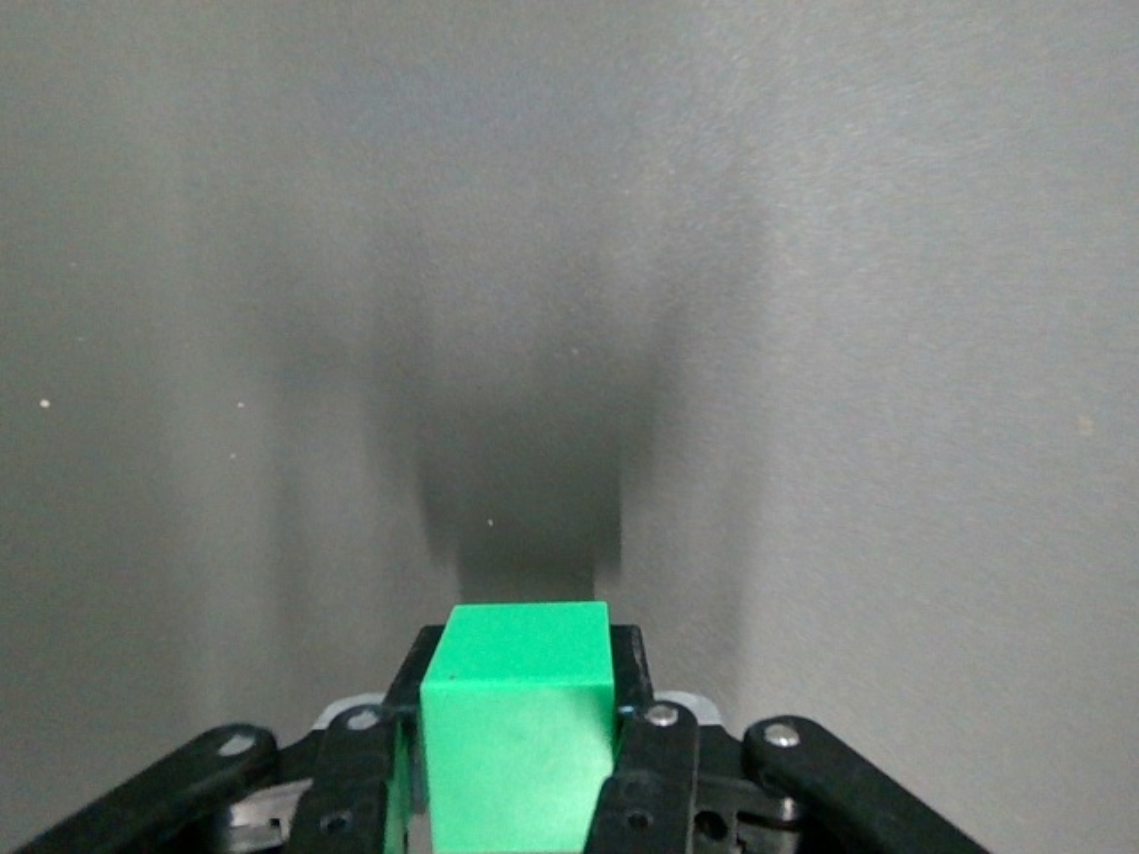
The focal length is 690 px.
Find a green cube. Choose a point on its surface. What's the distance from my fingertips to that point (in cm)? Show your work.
Where the fingertips would meet: pixel (531, 695), depth: about 16.4 cm
Green cube: pixel (516, 698), depth: about 12.2 cm
Ahead = object depth - fingertip depth = 12.2 - 16.4 = -4.2 cm
Right of the fingertips: about 0.0 cm
Down from the fingertips: about -1.5 cm
Straight-line distance = sqrt(ahead^2 + right^2 + down^2) = sqrt((-4.2)^2 + 0.0^2 + (-1.5)^2) = 4.5 cm
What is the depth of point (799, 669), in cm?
17.8
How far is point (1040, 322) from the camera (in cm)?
15.8
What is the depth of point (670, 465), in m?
0.17
